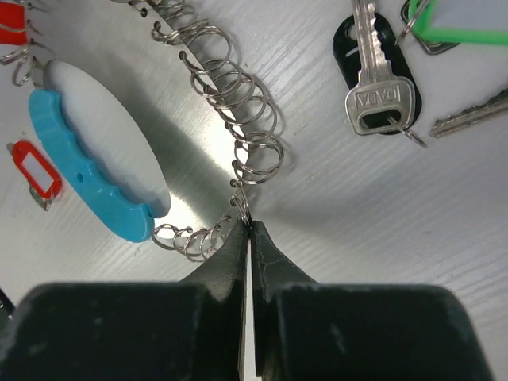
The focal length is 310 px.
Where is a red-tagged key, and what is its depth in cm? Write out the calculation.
Pixel: (41, 175)
Opposite edges: (14, 143), (57, 194)
Size in the image = sqrt((57 - 14)^2 + (194 - 143)^2) = 67 px
True size ≈ 4.8 cm
Distance from the camera = focal length * true size / size in the image = 310 * 4.8 / 67 = 22.2 cm
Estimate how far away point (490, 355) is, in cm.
13.6
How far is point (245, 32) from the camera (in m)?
0.136
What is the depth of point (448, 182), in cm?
12.2
